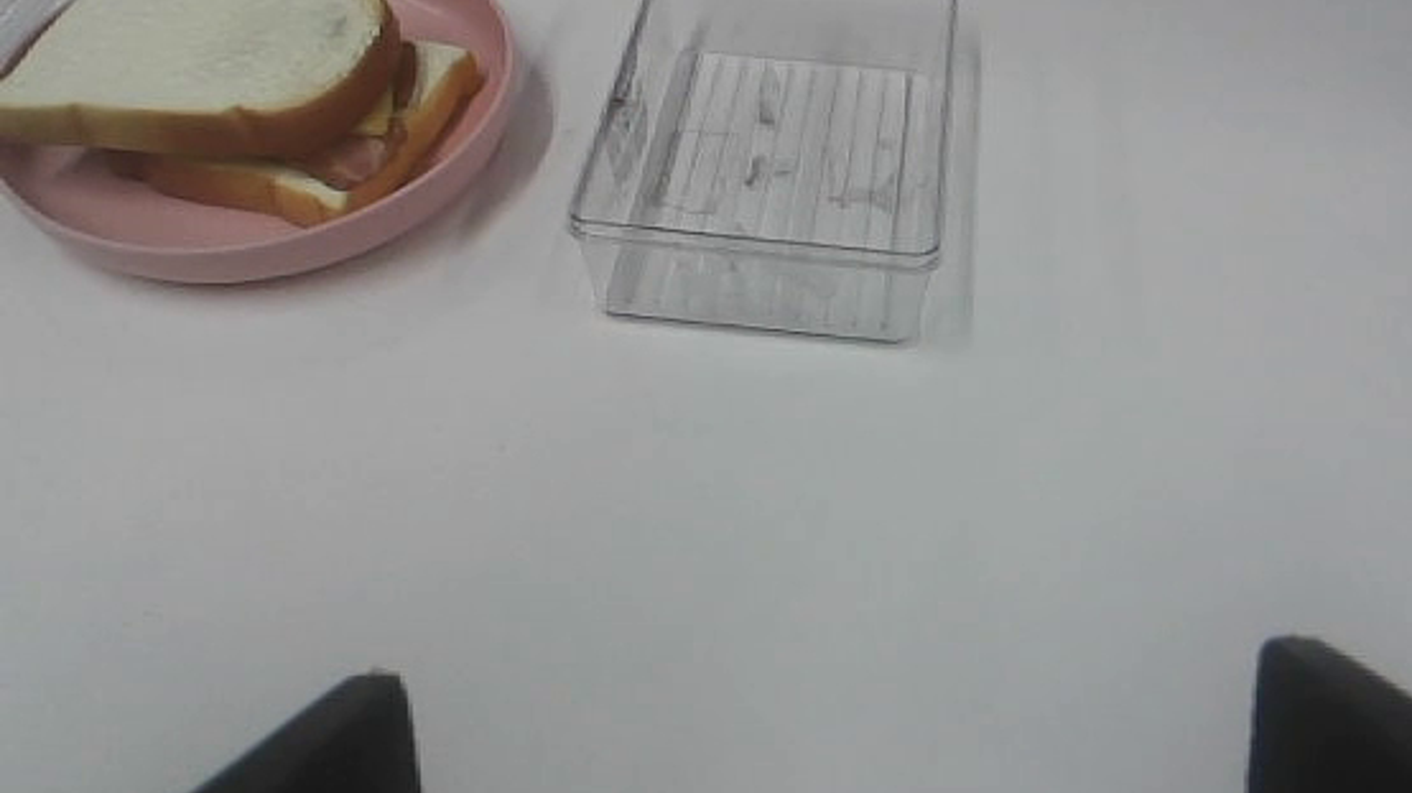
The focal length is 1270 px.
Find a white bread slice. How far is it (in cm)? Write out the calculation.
Location: (200, 57)
Edges: (37, 40), (393, 69)
Span in the image = √((393 − 37)² + (69 − 40)²) = 357 px
Real span ≈ 13.5 cm
Depth = focal length × real span / span in the image = 1270 × 13.5 / 357 = 48.0 cm
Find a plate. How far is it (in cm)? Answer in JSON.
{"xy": [128, 228], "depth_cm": 49.9}
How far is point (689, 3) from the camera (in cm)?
57.6
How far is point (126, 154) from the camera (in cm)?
50.7
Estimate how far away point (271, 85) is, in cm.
47.7
